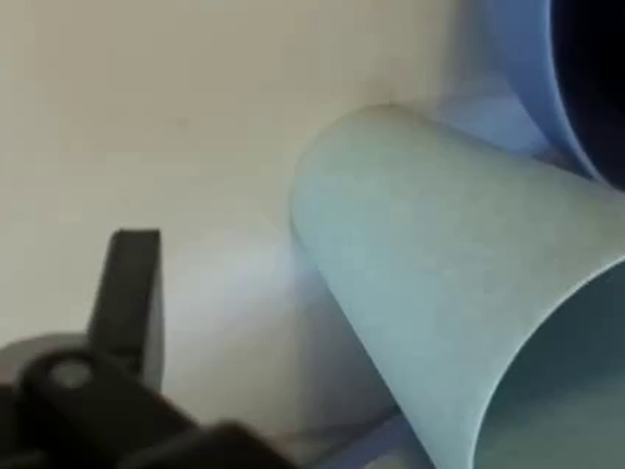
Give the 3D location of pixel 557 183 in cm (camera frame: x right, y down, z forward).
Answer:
(5.7, -1.2, 25.9)

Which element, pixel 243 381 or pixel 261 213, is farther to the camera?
pixel 243 381

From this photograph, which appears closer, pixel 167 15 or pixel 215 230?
pixel 167 15

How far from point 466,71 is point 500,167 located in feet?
0.24

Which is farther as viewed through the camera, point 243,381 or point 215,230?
point 243,381

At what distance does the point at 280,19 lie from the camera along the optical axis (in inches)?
11.91

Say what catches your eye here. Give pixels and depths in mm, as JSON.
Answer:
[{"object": "cup", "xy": [431, 242], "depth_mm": 260}]

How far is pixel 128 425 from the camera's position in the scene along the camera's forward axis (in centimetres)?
10.8

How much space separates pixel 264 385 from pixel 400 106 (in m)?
0.10

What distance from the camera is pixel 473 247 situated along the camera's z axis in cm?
24.8

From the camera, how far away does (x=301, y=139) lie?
0.33m

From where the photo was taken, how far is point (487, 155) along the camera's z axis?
0.29 metres

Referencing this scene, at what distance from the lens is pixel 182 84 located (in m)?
0.30

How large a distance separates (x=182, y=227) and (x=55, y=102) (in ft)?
0.19

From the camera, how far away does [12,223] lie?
0.974 ft

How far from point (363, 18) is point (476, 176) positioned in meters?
0.07

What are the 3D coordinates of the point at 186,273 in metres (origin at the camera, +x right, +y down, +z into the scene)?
(-0.039, 0.012, 0.329)

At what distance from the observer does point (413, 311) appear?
25.5 centimetres
